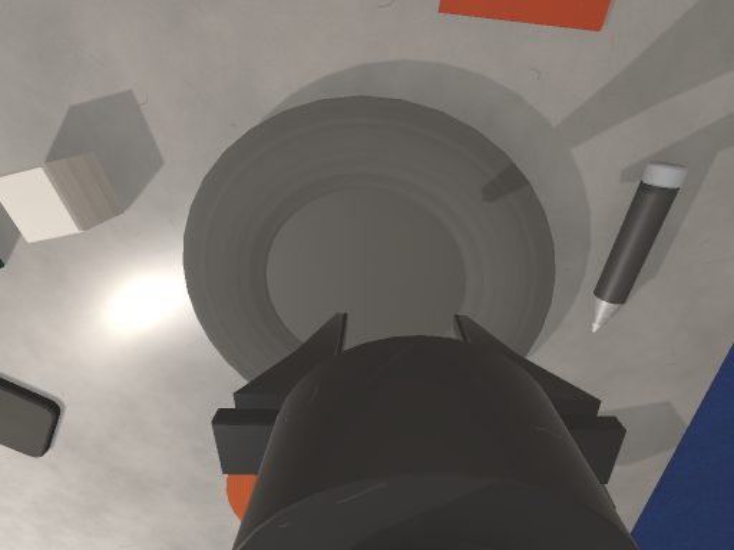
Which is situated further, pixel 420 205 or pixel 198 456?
pixel 198 456

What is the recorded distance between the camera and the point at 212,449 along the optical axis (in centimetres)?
31.6

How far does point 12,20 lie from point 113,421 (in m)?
0.280

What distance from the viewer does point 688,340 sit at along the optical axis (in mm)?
232

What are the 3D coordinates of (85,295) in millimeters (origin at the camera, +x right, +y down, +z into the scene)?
(-191, 14, 252)

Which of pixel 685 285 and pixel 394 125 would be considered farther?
pixel 685 285

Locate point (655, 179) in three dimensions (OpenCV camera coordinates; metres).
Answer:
(0.138, -0.045, 0.178)

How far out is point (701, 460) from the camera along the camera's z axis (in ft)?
4.517

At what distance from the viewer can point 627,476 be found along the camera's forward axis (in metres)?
0.293

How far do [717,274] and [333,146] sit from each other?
0.741 ft

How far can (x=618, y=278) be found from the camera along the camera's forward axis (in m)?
0.201

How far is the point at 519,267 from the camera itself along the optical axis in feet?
0.672

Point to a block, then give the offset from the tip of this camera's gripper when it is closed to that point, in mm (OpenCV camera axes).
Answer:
(59, 198), offset (-165, -58, 15)

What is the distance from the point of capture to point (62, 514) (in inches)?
15.09

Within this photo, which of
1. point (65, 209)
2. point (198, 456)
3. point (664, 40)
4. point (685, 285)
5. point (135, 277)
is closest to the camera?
point (664, 40)

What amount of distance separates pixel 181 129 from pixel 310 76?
75 millimetres

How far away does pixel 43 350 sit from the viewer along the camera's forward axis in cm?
27.8

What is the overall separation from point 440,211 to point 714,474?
1920mm

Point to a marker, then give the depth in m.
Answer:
(637, 237), 0.190 m

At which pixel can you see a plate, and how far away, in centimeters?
[364, 232], 21.2 centimeters
